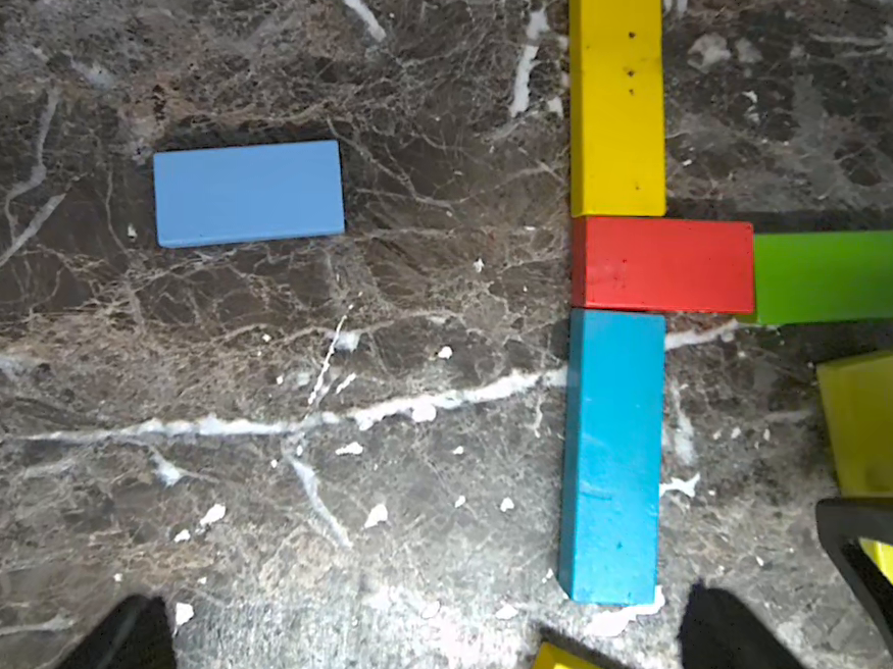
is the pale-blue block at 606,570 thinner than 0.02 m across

No

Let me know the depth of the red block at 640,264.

0.234 m

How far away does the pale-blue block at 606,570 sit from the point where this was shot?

0.225 m

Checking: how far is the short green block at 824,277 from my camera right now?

0.240 m

